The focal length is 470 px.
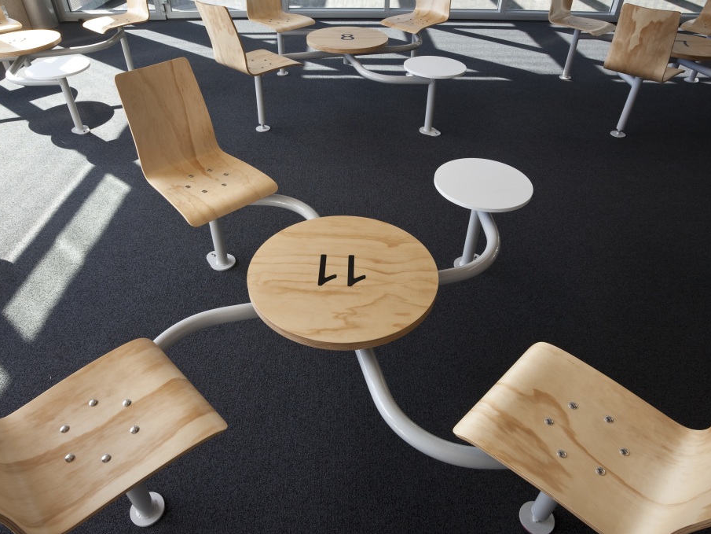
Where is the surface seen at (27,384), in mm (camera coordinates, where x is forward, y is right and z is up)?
(1766, -1278, -458)

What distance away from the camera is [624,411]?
1.25 m

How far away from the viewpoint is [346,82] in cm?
440

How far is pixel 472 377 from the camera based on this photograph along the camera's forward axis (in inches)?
74.6

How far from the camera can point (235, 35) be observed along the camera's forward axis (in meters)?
2.92

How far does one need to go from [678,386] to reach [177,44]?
18.0ft

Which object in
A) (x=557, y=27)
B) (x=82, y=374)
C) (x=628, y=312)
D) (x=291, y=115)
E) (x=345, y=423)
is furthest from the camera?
(x=557, y=27)

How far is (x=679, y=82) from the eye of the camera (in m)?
4.58

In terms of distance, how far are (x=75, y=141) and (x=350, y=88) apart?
2.33m

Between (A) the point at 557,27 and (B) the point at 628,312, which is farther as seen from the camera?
(A) the point at 557,27

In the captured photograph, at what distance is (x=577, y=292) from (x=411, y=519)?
1.39m

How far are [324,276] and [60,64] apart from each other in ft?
10.0

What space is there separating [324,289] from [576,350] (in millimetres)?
1255

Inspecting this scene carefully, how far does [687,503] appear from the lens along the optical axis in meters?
0.99

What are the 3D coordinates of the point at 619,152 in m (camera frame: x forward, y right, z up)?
(3.46, 1.90, 0.83)

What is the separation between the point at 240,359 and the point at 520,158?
245 cm

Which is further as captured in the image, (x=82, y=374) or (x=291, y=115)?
(x=291, y=115)

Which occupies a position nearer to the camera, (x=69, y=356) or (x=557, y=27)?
(x=69, y=356)

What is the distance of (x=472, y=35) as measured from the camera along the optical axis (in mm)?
5524

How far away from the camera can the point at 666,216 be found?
2.86 m

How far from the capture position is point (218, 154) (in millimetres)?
2178

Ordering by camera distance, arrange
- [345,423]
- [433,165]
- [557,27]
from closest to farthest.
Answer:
[345,423] < [433,165] < [557,27]

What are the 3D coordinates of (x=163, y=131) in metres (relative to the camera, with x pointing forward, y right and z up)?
(2.01, -0.85, 0.59)
